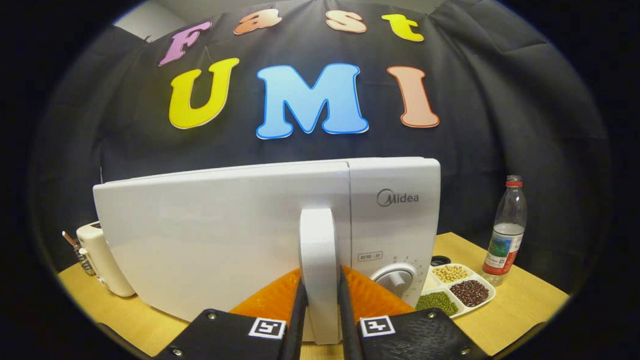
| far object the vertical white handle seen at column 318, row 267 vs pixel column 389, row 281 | pixel column 389, row 281 |
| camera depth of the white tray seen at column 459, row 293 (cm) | 19.4 |
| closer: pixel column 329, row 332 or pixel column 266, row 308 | pixel column 266, row 308 |
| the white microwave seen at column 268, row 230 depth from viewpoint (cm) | 11.9 |
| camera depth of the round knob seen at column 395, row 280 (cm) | 11.8 |
